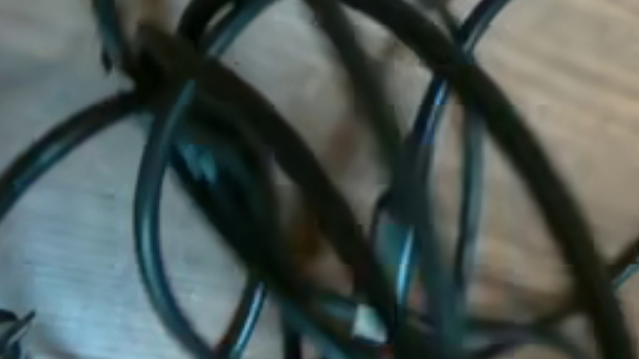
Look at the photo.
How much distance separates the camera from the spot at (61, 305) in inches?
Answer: Approx. 7.6 inches
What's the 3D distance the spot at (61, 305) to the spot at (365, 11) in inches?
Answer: Approx. 3.7 inches
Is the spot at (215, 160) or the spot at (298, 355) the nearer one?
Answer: The spot at (215, 160)
